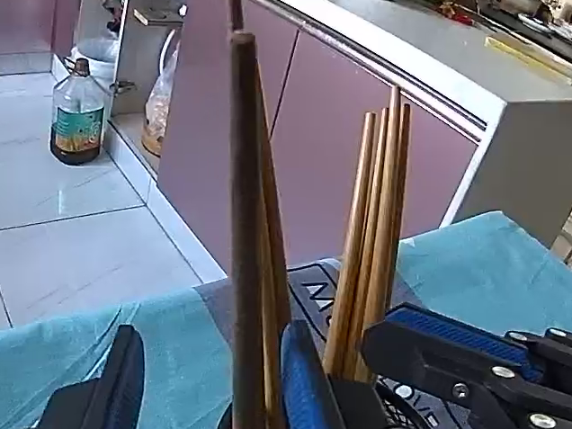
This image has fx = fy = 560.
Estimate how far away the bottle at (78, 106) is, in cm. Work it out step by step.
Physical size ≈ 35.1 cm
Opposite edges: (75, 163), (82, 57)
Size in the image = sqrt((82 - 75)^2 + (163 - 57)^2) = 106 px
Distance = focal length * physical size / size in the image = 560 * 35.1 / 106 = 185.4 cm
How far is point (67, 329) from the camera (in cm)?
35.6
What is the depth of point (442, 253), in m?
0.531
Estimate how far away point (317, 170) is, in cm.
99.4
